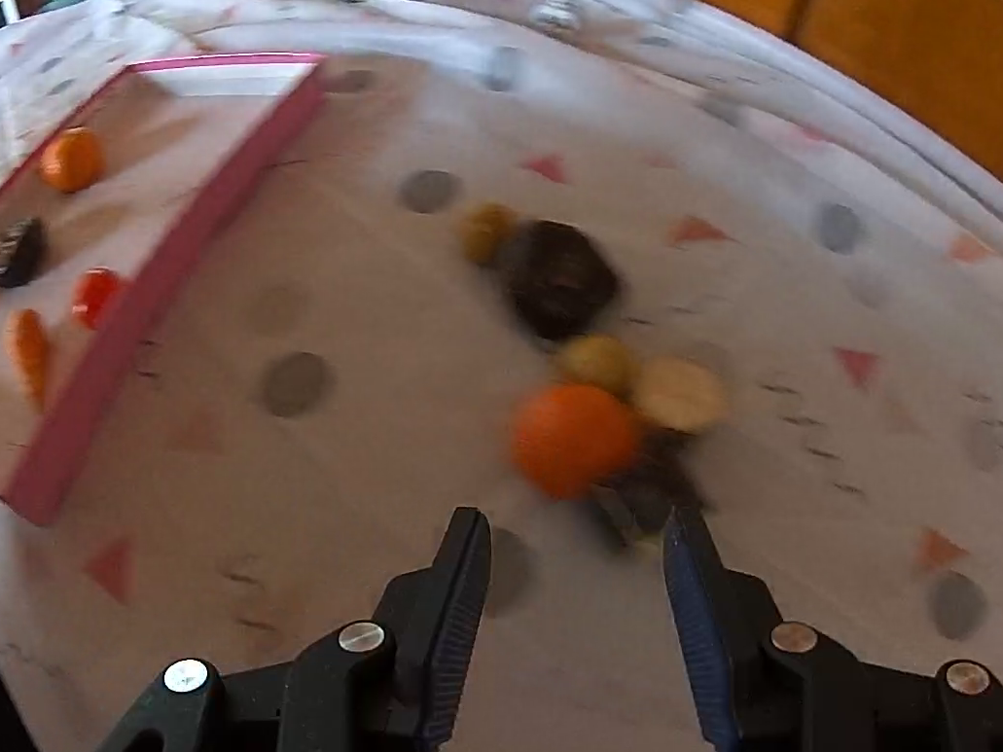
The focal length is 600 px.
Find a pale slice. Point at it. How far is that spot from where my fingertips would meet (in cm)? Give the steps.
Where the fingertips would meet: at (579, 528), depth: about 12.9 cm
Pale slice: at (680, 392), depth: about 21.4 cm
Forward = object depth - fingertip depth = 21.4 - 12.9 = 8.5 cm
Right of the fingertips: about 3.7 cm
Down from the fingertips: about -2.6 cm
Total distance = sqrt(forward^2 + right^2 + down^2) = sqrt(8.5^2 + 3.7^2 + (-2.6)^2) = 9.6 cm
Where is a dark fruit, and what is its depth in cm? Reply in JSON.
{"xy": [559, 278], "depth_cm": 23.5}
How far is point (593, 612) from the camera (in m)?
0.186
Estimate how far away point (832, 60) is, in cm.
38.2
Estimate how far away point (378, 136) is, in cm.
30.8
